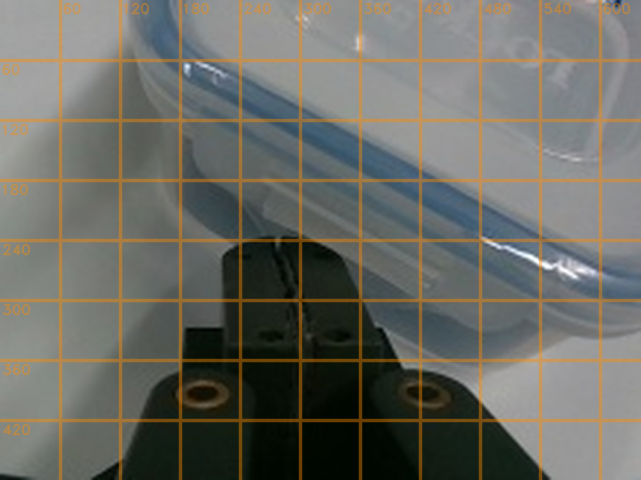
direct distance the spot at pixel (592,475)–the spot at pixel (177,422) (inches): 3.8
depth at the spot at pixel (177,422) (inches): 2.5
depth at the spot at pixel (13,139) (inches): 5.2
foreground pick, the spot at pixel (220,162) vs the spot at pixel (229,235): spot at pixel (220,162)
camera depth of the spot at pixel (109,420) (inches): 4.4
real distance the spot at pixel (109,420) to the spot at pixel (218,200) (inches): 1.8
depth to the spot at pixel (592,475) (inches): 5.1
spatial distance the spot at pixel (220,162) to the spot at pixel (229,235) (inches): 1.4
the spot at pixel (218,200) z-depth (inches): 4.7
